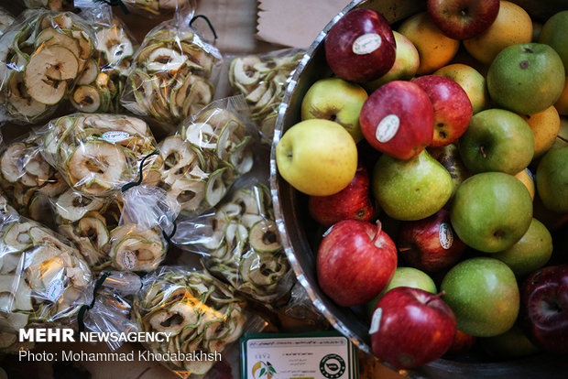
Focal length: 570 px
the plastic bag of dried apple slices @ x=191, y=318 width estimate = 4.1 inches
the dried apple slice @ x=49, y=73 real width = 2.3 inches
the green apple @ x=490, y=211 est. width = 2.8 inches
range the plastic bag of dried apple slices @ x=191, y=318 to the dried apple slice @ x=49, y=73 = 11.3 inches
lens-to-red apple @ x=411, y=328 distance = 18.0 inches
